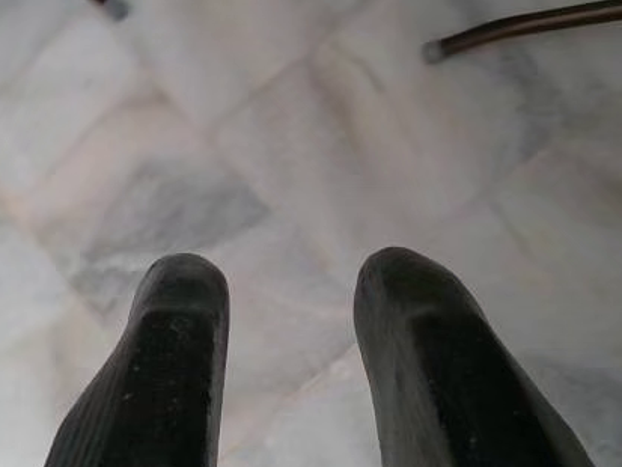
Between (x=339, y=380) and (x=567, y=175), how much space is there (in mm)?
394

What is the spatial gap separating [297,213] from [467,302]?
0.664 metres

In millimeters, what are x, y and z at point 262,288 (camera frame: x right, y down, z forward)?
(-57, 66, 725)

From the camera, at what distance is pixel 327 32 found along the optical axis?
0.821 meters

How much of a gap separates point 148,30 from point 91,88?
0.364 feet

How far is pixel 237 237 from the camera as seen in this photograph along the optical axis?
745 millimetres

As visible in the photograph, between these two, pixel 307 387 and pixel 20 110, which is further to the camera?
pixel 20 110

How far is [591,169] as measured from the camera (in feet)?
2.701

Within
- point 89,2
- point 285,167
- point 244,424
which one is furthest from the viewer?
point 89,2

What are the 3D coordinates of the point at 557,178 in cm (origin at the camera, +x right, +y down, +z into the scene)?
(30.9, -6.8, 80.9)

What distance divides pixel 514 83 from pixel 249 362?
48.6cm

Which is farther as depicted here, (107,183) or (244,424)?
(107,183)

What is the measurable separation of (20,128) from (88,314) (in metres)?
0.279

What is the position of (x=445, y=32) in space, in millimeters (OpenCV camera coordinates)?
(172, -259, 823)

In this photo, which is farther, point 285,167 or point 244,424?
point 285,167

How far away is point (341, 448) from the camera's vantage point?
677 mm

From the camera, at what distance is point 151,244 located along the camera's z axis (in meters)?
0.754

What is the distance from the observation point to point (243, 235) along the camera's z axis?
0.745m

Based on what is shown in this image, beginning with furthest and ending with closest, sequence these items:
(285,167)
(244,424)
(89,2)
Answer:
(89,2) > (285,167) > (244,424)

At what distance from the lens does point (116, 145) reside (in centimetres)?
79.4

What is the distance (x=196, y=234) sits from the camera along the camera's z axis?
2.468 ft

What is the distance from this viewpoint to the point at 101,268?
753mm

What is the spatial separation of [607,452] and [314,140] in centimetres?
47.3
